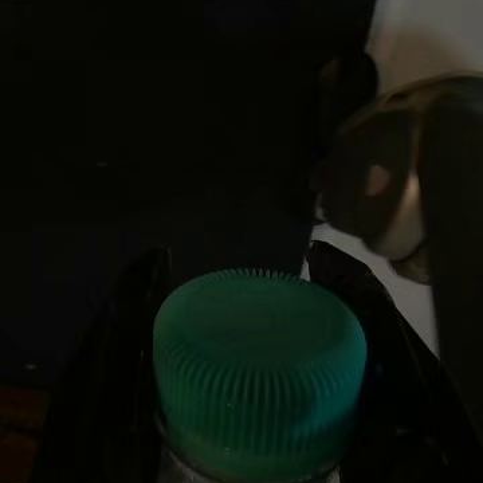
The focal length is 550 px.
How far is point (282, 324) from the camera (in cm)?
7.3
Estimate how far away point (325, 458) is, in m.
0.068
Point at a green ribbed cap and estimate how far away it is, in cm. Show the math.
Pixel: (259, 352)
Opposite edges: (156, 379), (361, 379)
Apparent size = 361 − 156 = 205 px
Physical size ≈ 2.6 cm
Distance = focal length × physical size / apparent size = 550 × 2.6 / 205 = 7.0 cm
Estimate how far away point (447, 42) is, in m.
0.609
